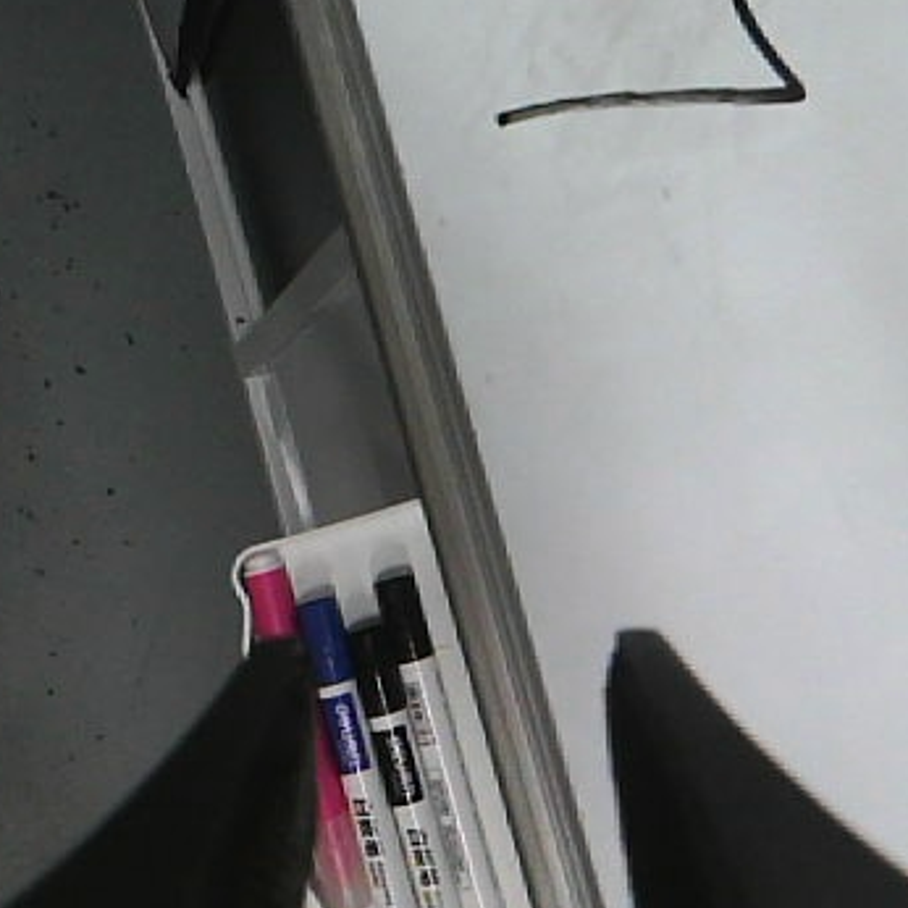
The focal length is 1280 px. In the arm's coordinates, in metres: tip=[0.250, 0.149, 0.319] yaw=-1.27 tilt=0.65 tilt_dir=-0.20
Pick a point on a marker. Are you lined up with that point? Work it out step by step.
Marker: pixel (397, 589)
Going straight down, the gripper lands at: (48, 668)
Offset right in the picture ~ 0.099 m
Offset up in the picture ~ 0.029 m
Picture right, in the arm's axes = (cos(yaw), sin(yaw)) = (cos(-1.27), sin(-1.27)) = (0.296, -0.955)
Picture up, in the arm's axes = (-sin(yaw), cos(yaw)) = (0.955, 0.296)
Move = offset right * picture right + offset up * picture up = 0.099 * (0.296, -0.955) + 0.029 * (0.955, 0.296) = (0.057, -0.086) m
New position = tip + move = (0.250, 0.149) + (0.057, -0.086) = (0.307, 0.063) m
Length of the move = sqrt(0.057**2 + (-0.086)**2) = 0.103 m
Lined up (within 0.02 m)? 0.103 >= 0.02, so no
